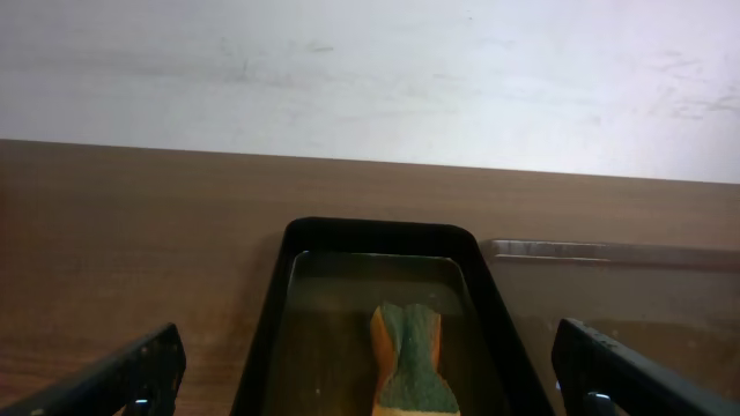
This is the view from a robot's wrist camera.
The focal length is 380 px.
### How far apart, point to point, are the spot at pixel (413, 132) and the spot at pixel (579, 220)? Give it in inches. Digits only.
11.0

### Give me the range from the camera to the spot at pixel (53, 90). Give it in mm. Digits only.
562

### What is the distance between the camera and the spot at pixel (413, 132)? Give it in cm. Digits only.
61.4

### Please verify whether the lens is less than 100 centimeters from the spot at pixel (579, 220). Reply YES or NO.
YES

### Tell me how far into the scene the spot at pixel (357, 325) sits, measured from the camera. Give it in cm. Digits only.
31.8

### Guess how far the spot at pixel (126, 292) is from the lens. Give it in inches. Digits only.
13.0

